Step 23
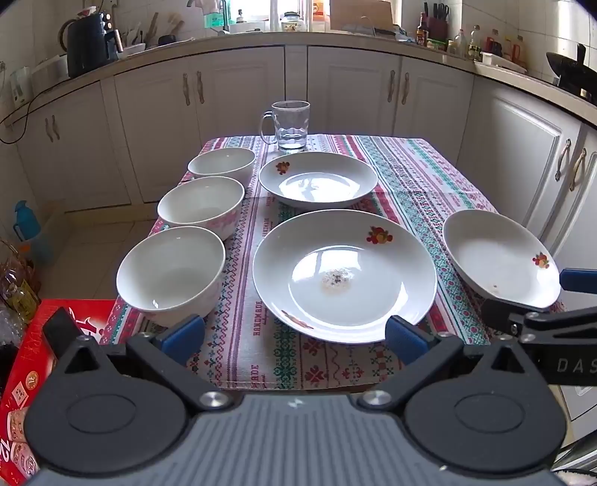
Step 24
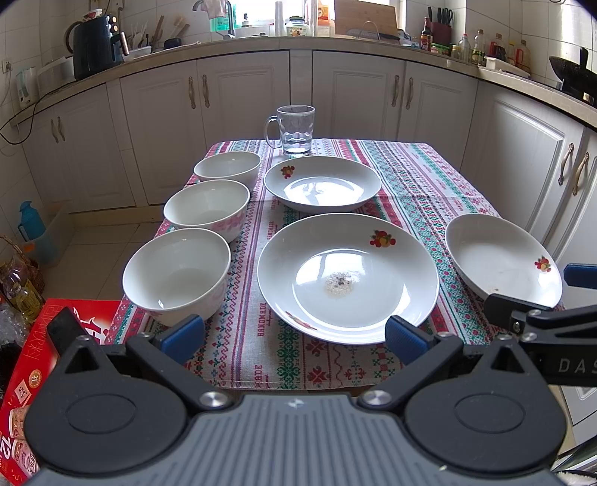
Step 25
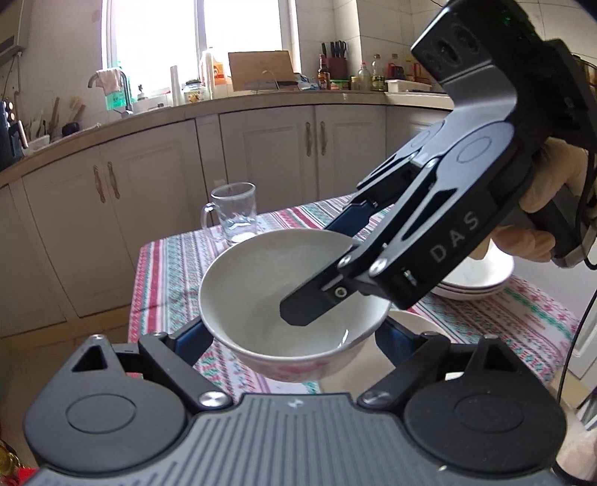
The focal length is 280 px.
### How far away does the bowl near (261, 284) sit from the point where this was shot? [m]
0.189

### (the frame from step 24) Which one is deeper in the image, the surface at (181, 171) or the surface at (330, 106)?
surface at (181, 171)

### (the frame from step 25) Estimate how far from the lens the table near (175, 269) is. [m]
0.439

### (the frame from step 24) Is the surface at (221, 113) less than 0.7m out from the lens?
No

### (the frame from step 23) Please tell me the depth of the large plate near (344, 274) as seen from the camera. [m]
0.288

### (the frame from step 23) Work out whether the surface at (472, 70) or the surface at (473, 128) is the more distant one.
surface at (473, 128)

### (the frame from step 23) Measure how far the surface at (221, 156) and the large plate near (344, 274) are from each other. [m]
0.302

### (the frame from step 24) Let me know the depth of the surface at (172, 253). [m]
0.277

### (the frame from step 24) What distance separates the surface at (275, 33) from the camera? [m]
1.120

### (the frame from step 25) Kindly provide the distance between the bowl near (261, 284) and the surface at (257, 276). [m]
0.006

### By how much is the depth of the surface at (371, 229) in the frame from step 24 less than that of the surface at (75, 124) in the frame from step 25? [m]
0.614

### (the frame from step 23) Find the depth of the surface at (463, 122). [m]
1.017

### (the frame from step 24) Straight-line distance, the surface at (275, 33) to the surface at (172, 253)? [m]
1.412

